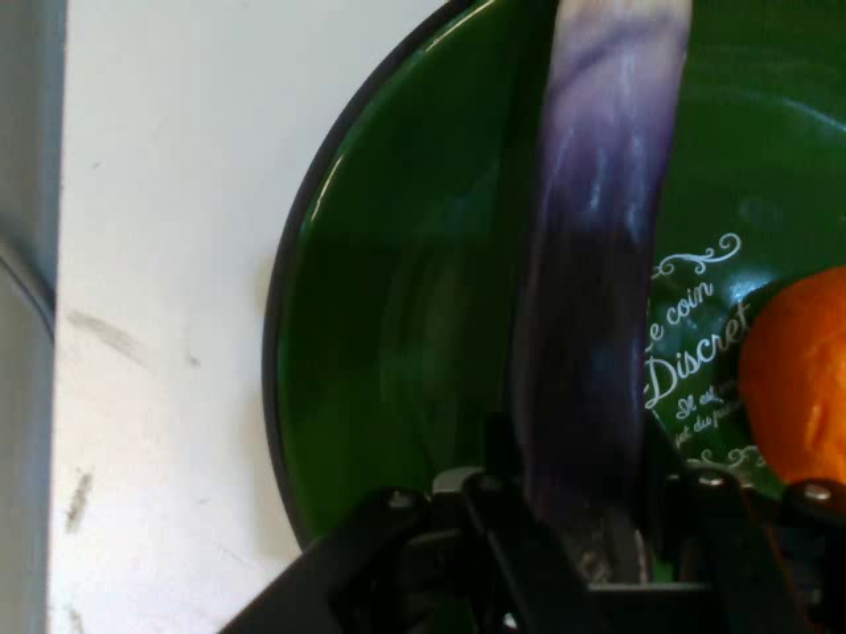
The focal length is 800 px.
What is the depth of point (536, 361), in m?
0.169
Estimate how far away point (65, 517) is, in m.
0.254
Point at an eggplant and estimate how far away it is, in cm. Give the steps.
Position in the image: (595, 304)
Edge pixels: (532, 262), (650, 276)
Size in the image = √((650 − 532)² + (276 − 262)²) = 119 px
Actual size ≈ 2.5 cm
Depth = focal length × actual size / size in the image = 800 × 2.5 / 119 = 16.8 cm
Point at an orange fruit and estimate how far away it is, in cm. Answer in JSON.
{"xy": [801, 377], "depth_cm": 18.2}
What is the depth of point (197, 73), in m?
0.240
